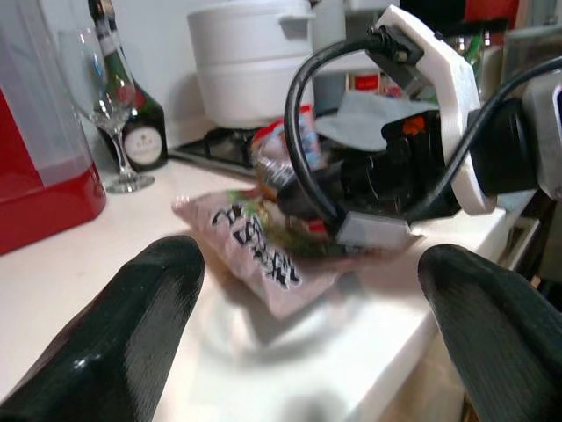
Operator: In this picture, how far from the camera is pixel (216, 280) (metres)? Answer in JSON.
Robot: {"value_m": 0.268}
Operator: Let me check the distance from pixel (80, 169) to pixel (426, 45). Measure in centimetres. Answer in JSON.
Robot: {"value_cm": 37.6}
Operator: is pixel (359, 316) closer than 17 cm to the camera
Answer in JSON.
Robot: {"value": false}
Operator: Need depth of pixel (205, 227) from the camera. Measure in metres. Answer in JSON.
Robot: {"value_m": 0.256}
